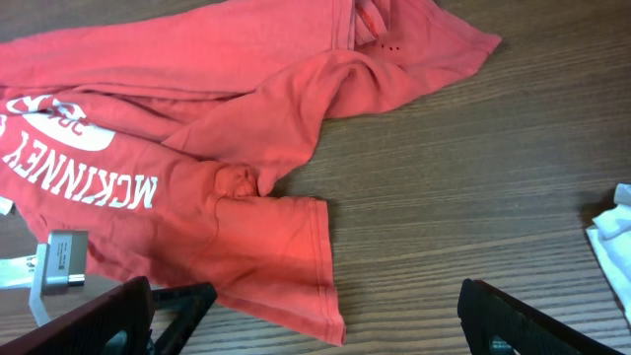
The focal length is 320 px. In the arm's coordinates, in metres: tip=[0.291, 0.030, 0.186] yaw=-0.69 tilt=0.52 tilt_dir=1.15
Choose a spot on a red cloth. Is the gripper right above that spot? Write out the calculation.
Red cloth: at (165, 109)
Where the gripper would land: (345, 231)
Gap right in the image: about -0.185 m
Gap up in the image: about 0.119 m
Image right, in the arm's axes = (cos(yaw), sin(yaw)) = (cos(-0.69), sin(-0.69)) = (0.771, -0.637)
Image up, in the arm's axes = (-sin(yaw), cos(yaw)) = (0.637, 0.771)
Move = gap right * image right + gap up * image up = -0.185 * (0.771, -0.637) + 0.119 * (0.637, 0.771) = (-0.067, 0.210) m
New position = tip + move = (0.291, 0.030) + (-0.067, 0.210) = (0.224, 0.240) m
Distance to move = sqrt((-0.067)^2 + 0.210^2) = 0.220 m
Lined up (within 0.02 m)? 0.220 >= 0.02, so no
